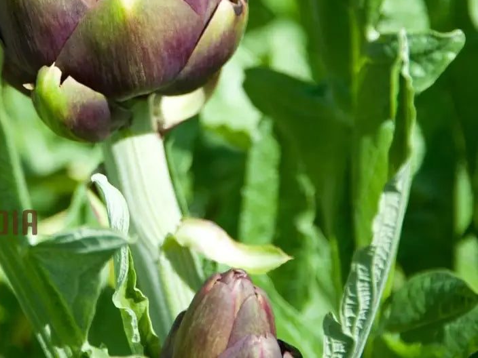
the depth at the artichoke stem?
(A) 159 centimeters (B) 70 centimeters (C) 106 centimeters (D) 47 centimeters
(D)

